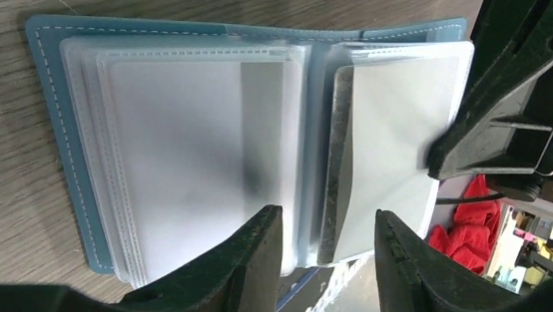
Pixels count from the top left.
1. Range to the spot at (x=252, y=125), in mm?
about 141 mm
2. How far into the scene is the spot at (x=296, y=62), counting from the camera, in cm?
about 13.5 cm
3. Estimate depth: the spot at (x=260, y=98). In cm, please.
about 13.6 cm
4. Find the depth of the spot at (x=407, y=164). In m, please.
about 0.164 m
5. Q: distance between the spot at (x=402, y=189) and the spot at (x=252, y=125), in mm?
about 69 mm
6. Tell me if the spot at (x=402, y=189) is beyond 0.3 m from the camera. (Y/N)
N
